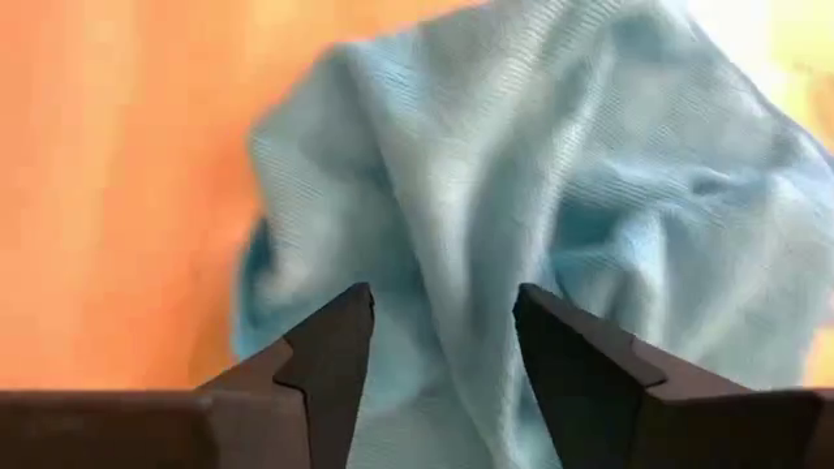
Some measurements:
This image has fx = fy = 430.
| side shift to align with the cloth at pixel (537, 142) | right by 30 mm |
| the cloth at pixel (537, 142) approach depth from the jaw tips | 50 mm |
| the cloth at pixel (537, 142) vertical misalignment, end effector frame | up by 35 mm |
